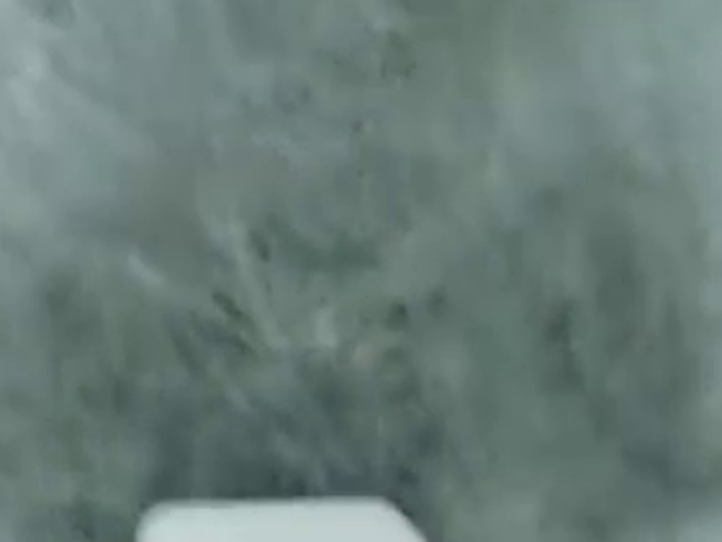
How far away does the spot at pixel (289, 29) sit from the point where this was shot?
4.0 inches
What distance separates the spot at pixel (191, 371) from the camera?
4.3 inches
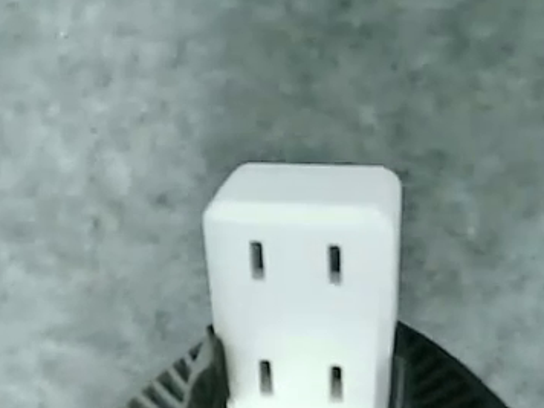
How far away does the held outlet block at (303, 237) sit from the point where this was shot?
4.0 inches
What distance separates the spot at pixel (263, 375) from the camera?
4.6 inches
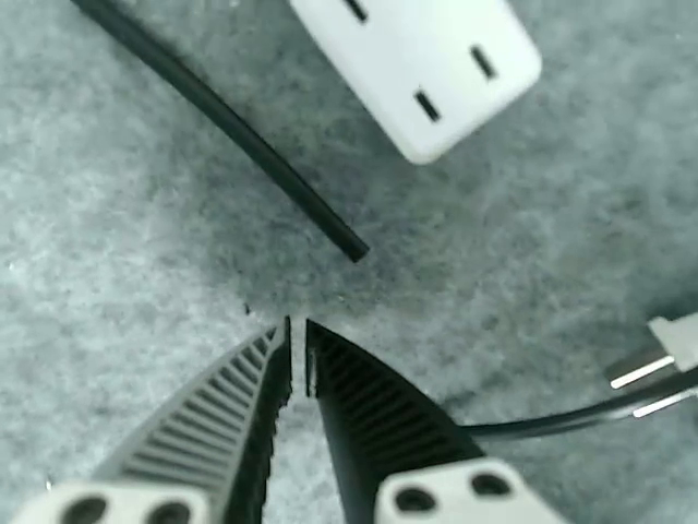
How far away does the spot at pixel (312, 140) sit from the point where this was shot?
4.6 inches
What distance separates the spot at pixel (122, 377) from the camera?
5.8 inches
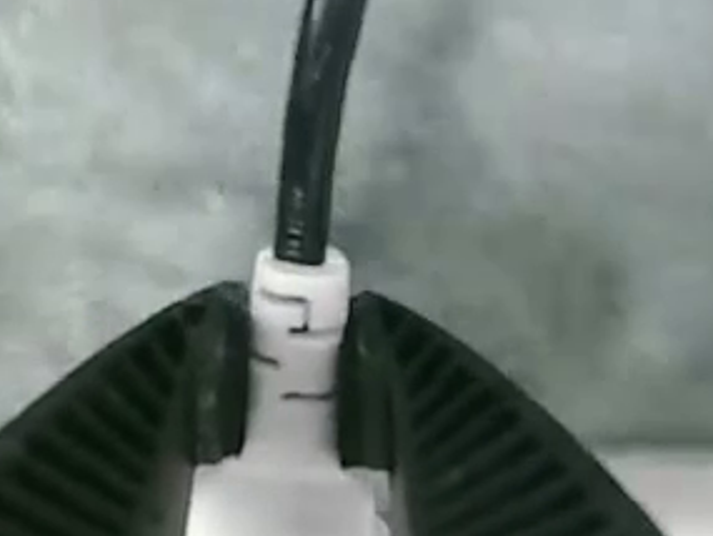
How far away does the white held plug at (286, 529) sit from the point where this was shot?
5.5 inches
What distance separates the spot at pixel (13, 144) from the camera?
5.5 inches
